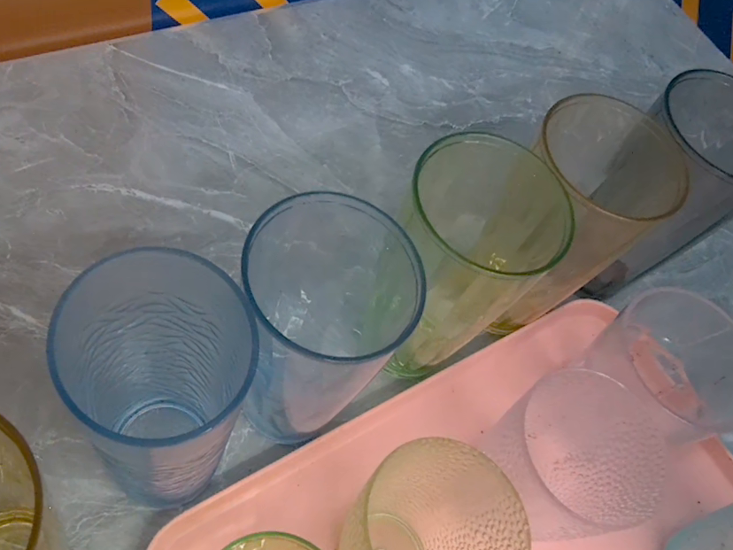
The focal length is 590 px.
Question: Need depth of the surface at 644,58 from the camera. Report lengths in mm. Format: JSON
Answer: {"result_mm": 674}

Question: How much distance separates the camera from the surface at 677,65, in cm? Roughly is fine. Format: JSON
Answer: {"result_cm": 68}

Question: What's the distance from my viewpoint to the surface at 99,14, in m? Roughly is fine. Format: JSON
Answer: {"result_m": 0.50}

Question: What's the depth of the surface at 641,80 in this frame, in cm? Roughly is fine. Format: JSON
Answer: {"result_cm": 65}

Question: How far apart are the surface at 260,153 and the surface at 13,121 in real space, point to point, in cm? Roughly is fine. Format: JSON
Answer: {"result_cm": 19}

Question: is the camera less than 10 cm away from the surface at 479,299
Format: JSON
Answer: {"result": false}

